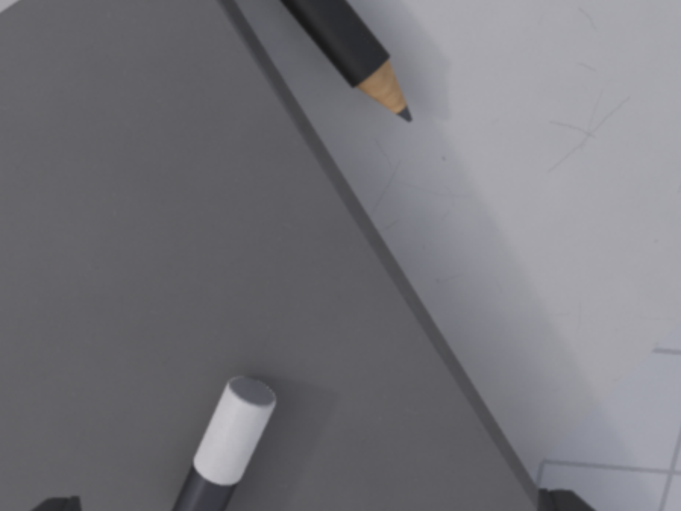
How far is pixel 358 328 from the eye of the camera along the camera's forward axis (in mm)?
229

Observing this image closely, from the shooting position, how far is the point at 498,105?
23.3 cm

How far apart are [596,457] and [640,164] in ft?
0.326

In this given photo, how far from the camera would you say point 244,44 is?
203mm

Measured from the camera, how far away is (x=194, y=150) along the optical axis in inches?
8.34

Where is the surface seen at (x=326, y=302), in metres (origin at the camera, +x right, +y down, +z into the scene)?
(-0.004, 0.013, 0.226)

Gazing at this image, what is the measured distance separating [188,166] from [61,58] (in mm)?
41

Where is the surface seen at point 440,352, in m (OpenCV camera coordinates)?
(0.028, 0.027, 0.232)

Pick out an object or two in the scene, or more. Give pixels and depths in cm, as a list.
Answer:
- battery (220, 461): 22.6 cm
- box (150, 278): 22.4 cm

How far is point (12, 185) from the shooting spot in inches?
8.46

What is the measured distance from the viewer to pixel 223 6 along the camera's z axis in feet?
0.658

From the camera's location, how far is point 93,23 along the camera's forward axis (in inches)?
7.93

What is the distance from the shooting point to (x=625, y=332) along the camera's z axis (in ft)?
0.843
